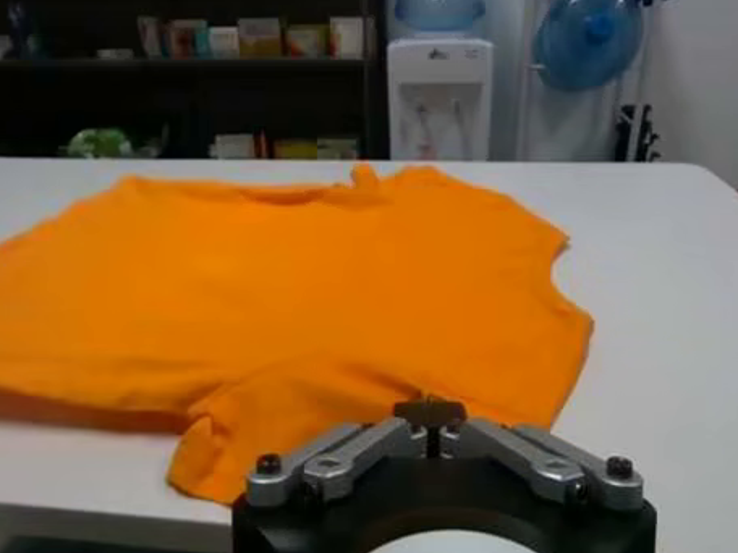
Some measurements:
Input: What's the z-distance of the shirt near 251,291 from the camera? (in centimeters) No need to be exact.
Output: 44cm
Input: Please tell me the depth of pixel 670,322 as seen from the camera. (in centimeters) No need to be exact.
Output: 38cm
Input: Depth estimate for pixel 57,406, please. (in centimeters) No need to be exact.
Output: 33cm
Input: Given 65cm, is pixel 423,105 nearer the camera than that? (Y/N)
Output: N
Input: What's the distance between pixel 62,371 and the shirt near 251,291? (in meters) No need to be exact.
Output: 0.15m
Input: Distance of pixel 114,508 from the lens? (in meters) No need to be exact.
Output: 0.25m
